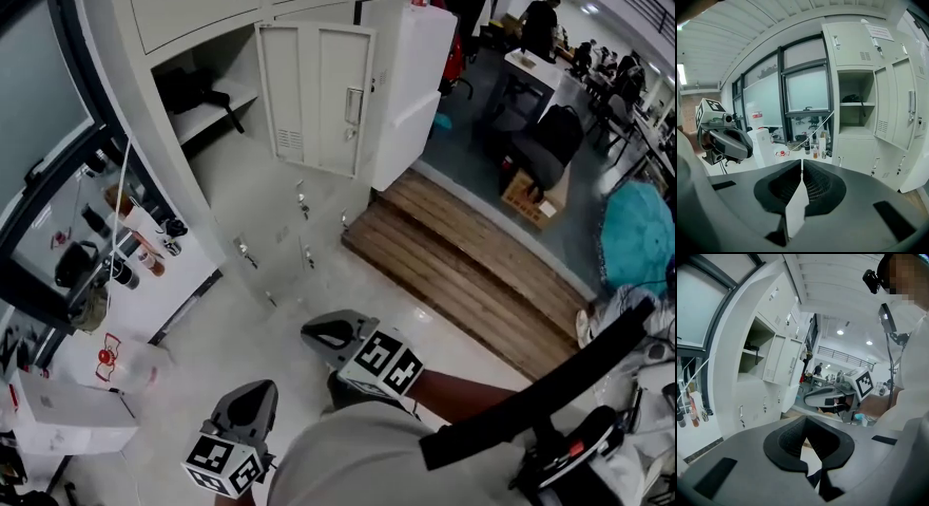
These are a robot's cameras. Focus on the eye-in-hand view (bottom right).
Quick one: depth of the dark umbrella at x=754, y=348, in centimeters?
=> roughly 49.4 cm
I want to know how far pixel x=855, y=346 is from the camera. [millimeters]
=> roughly 5002 mm
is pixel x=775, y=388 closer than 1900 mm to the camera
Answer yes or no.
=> yes
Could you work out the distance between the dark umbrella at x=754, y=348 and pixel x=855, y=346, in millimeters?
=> roughly 6909 mm
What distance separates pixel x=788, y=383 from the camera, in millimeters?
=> roughly 648 mm
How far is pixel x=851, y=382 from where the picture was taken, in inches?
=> roughly 6.5 in
